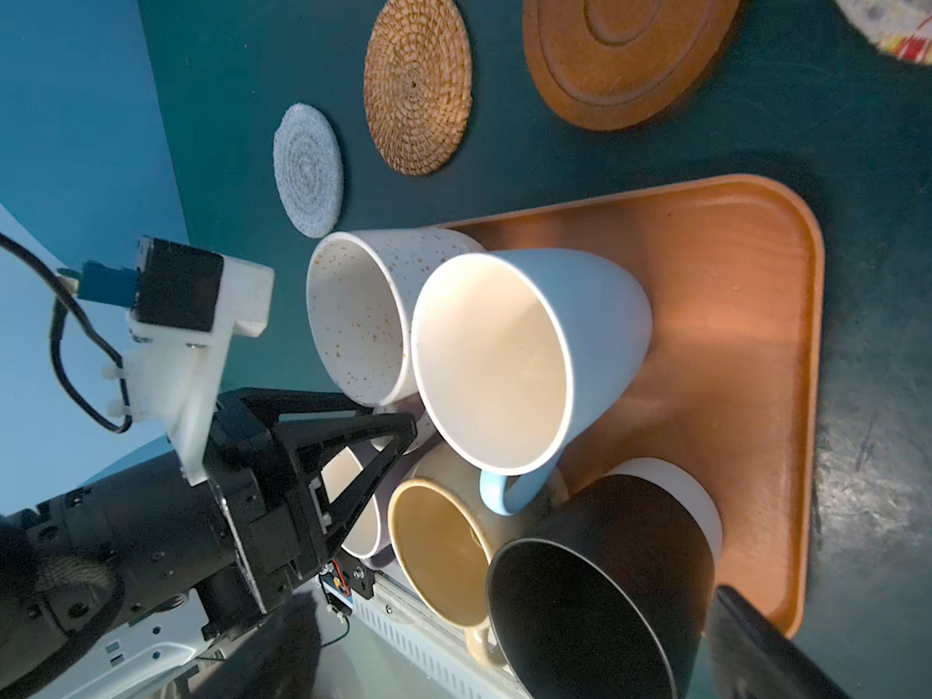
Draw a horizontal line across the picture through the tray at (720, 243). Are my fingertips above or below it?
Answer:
The fingertips appear below the tray at (720, 243) in the picture.
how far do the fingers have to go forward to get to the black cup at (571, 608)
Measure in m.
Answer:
Around 0.084 metres forward.
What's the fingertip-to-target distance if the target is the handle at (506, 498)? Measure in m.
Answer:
Something like 0.108 metres.
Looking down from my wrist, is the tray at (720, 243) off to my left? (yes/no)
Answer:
No
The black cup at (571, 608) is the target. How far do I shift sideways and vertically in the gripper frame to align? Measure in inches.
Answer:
It's 1.4 inches right and 4.5 inches down.
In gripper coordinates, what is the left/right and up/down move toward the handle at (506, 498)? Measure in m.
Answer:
It's 0.003 metres right and 0.055 metres down.
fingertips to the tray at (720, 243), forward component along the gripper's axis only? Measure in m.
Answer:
It's 0.143 metres.
